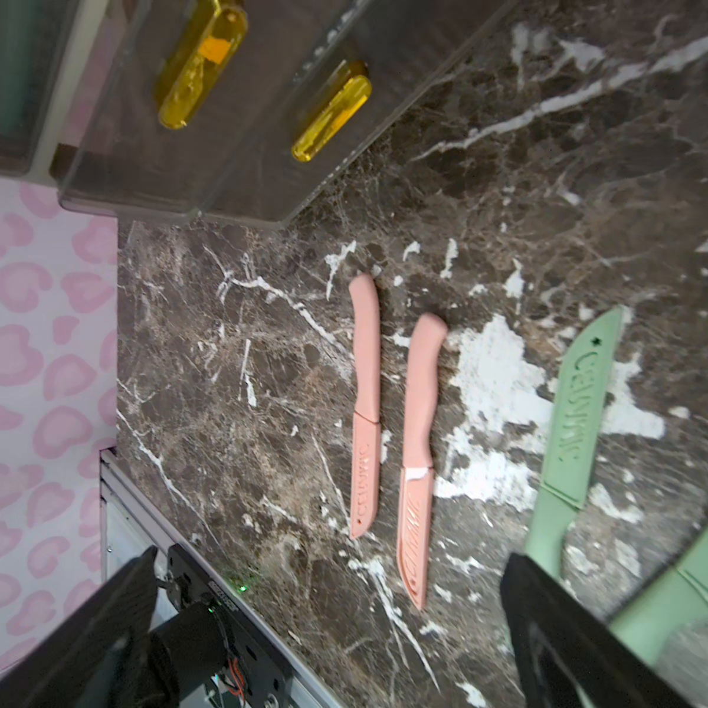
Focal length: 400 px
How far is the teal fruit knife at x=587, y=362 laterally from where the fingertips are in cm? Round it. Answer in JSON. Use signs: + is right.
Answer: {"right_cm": 12}
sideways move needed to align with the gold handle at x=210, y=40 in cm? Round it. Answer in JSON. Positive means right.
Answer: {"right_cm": -4}
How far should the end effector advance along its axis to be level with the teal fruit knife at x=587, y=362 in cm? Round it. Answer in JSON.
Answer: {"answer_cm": 10}
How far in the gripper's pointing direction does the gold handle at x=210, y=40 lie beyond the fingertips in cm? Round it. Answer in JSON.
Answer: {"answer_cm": 10}
